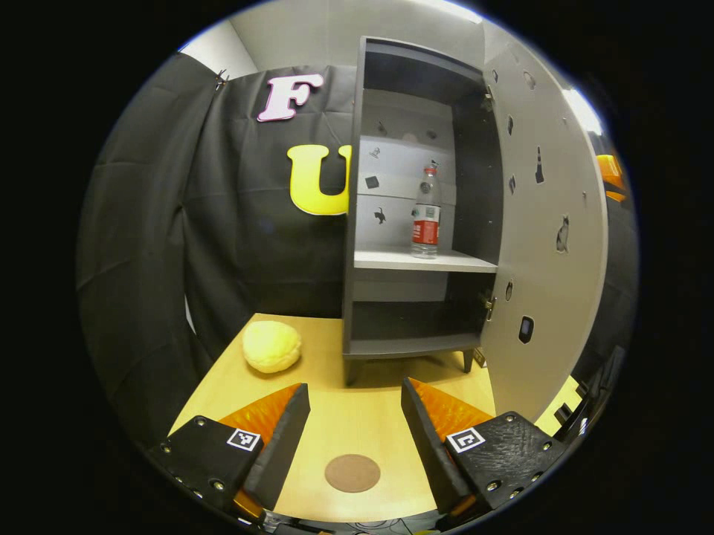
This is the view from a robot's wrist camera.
Query: Please determine whether the surface at (x=260, y=430) is closer to the camera than the surface at (x=202, y=290).
Result: yes
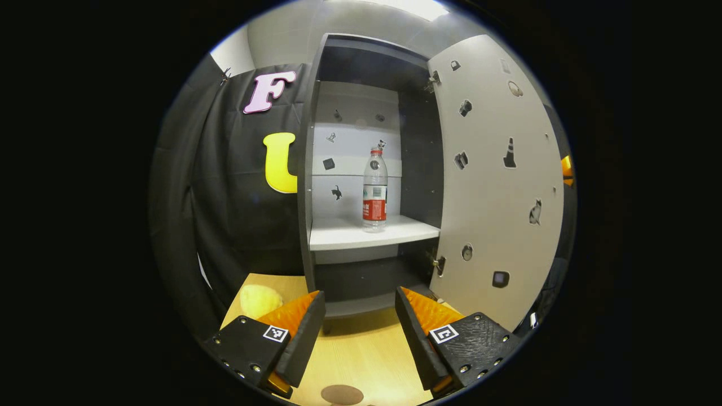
Query: Please determine whether the surface at (x=331, y=154) is closer to the camera than the surface at (x=291, y=119).
Result: yes
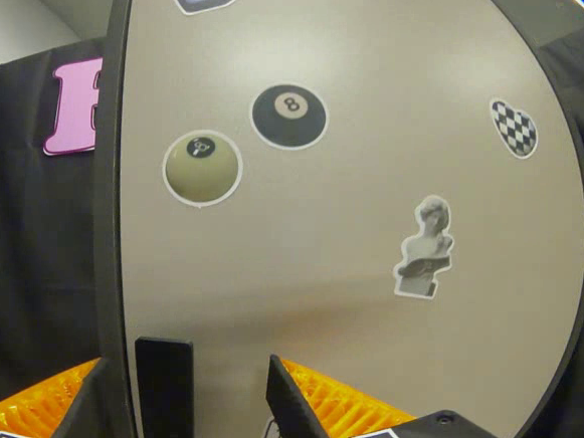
Query: Please determine whether the surface at (x=83, y=296) is closer to the camera than the surface at (x=151, y=104).
Result: no
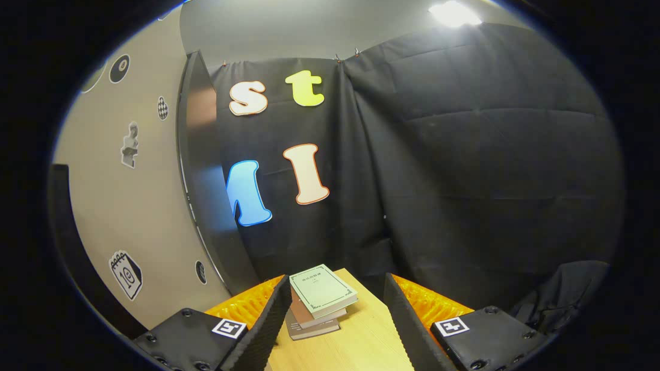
Query: Please determine whether the surface at (x=233, y=116) is closer to the camera than the surface at (x=318, y=337).
Result: no
